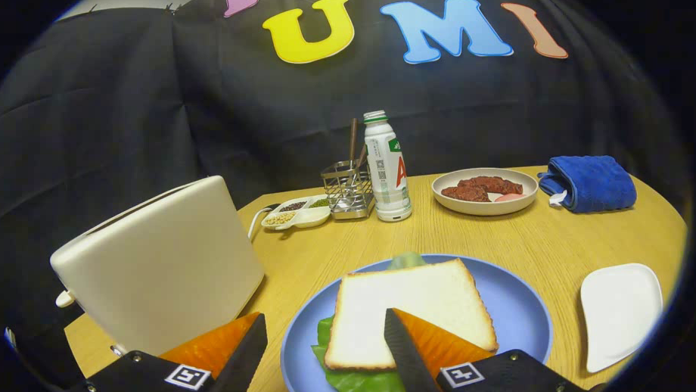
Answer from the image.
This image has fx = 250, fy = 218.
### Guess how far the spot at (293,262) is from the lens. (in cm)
Estimated at 34.7 centimetres.

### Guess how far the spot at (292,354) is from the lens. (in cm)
Estimated at 14.4 centimetres.

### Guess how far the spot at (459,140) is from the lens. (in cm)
Estimated at 64.1 centimetres.

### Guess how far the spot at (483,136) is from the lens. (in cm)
Estimated at 61.4 centimetres.

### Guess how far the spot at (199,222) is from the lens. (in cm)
Estimated at 20.7 centimetres.

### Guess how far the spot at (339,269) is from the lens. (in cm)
Estimated at 30.8 centimetres.

